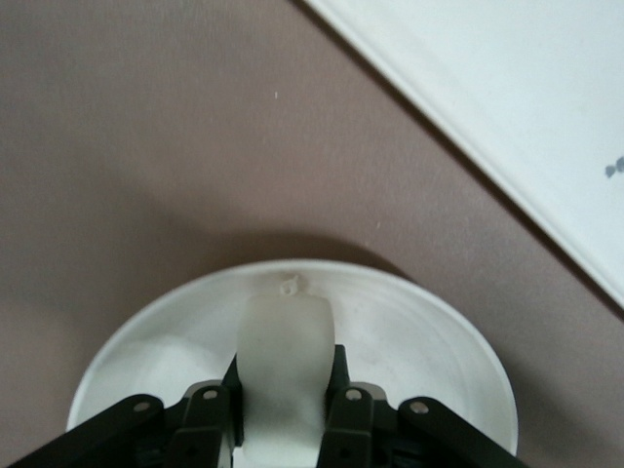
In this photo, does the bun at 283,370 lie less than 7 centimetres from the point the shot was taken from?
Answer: No
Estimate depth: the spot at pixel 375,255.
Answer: 0.166 metres
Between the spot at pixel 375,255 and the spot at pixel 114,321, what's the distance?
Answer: 0.119 metres
